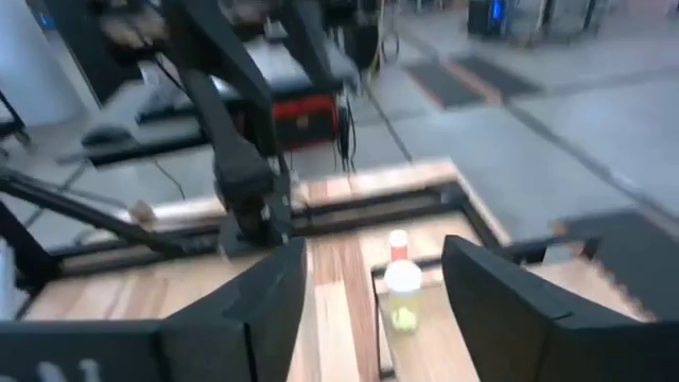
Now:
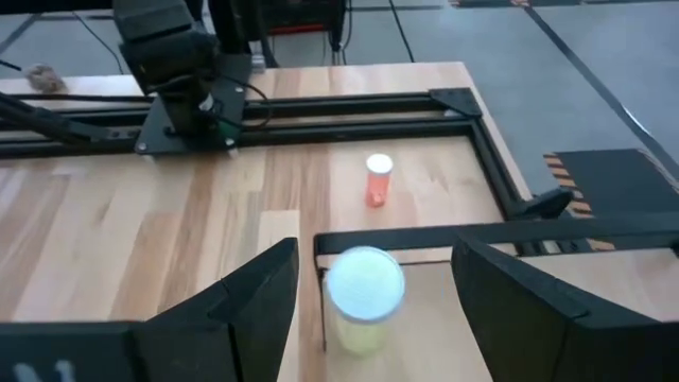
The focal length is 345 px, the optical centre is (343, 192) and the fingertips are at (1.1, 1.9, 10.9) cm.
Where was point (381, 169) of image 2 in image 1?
[399, 242]
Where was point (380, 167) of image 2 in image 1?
[398, 241]
